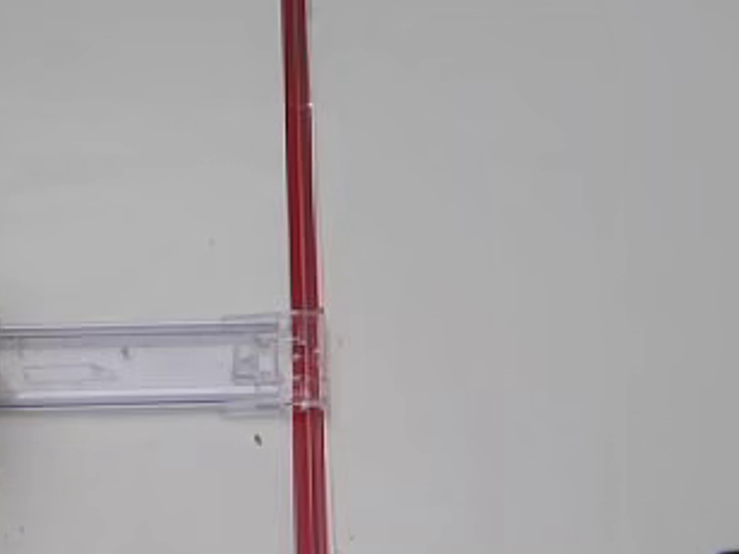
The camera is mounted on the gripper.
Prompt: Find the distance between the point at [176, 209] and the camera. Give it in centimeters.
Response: 44.8 cm

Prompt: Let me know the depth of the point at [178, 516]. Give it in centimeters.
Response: 36.6 cm

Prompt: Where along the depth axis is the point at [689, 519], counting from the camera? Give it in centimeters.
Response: 37.6 cm

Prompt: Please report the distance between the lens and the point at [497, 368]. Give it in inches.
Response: 16.1 in

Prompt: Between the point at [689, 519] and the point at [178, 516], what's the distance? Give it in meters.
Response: 0.161 m

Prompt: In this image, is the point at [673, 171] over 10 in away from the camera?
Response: Yes

